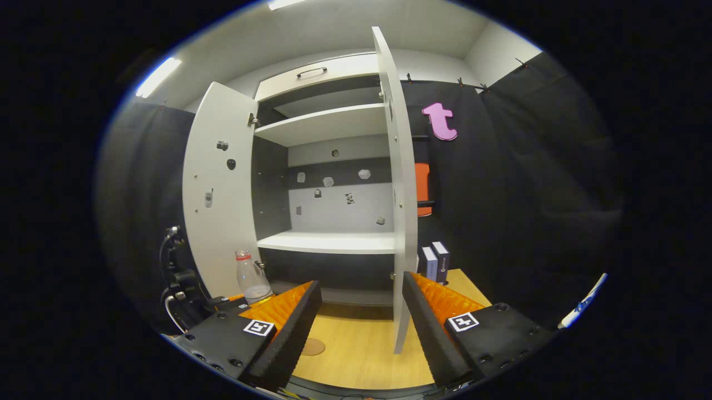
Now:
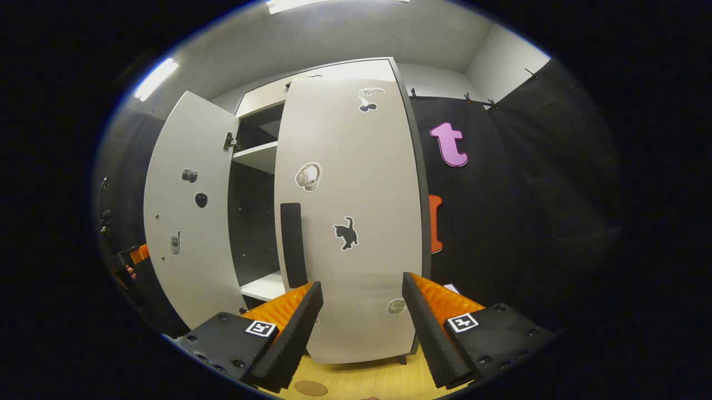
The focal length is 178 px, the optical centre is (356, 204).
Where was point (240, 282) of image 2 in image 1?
[258, 237]
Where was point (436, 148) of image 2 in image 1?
[427, 123]
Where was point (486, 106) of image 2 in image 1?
[478, 90]
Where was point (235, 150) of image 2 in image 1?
[256, 126]
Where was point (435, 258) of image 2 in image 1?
[422, 221]
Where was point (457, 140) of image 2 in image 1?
[447, 118]
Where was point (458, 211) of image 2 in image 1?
[447, 180]
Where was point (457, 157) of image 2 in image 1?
[447, 132]
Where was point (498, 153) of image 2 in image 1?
[486, 130]
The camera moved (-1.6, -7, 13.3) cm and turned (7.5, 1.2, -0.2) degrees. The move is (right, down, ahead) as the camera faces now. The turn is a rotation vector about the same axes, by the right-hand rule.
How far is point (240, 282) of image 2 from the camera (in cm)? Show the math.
Match in image 1: (258, 237)
Lens distortion: too large to triangulate
Depth: about 43.1 cm
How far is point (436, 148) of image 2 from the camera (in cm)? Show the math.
Match in image 1: (427, 123)
Lens distortion: too large to triangulate
Depth: about 78.4 cm
